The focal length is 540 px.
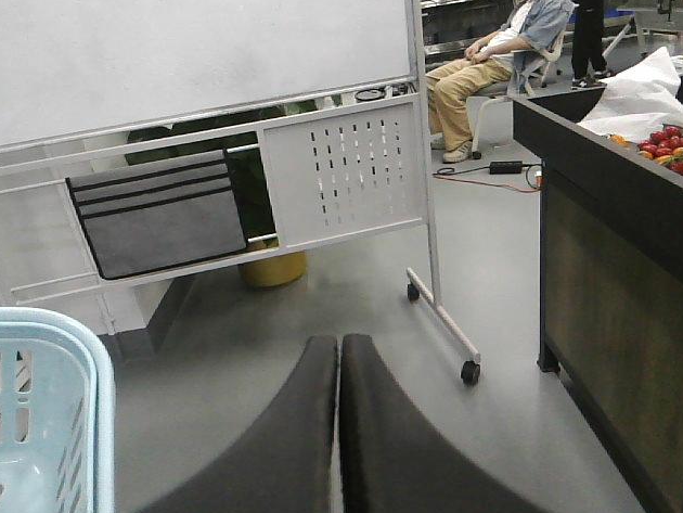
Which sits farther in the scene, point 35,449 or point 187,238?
point 187,238

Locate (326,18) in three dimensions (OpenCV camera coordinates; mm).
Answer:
(-36, -580, 1298)

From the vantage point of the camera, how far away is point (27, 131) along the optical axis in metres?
1.268

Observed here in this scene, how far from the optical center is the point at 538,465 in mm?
1224

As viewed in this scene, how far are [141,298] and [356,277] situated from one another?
81.9cm

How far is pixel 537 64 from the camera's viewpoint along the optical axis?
3.135 meters

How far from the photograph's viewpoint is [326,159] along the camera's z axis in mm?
1447

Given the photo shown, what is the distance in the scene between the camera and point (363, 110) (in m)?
1.404

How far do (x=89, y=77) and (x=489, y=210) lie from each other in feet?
6.208

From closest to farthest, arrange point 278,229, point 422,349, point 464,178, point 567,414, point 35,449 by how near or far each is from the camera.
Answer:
point 35,449 < point 567,414 < point 278,229 < point 422,349 < point 464,178

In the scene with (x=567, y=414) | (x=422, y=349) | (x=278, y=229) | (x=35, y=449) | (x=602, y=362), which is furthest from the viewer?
(x=422, y=349)

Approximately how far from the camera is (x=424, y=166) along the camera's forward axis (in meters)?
1.496

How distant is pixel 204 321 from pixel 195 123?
883mm

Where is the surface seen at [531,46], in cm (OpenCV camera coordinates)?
(108.4, -120.2, 304.9)

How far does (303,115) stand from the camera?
1.377 meters

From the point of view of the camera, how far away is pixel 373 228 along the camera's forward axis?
61.37 inches

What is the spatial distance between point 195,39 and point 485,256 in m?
1.397

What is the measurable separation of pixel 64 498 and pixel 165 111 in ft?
3.793

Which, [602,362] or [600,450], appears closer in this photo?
[602,362]

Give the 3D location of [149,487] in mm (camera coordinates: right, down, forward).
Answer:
(-466, 560, 1325)

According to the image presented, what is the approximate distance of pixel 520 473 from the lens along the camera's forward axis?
1212mm

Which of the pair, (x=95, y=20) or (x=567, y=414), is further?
(x=567, y=414)

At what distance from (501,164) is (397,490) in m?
3.174
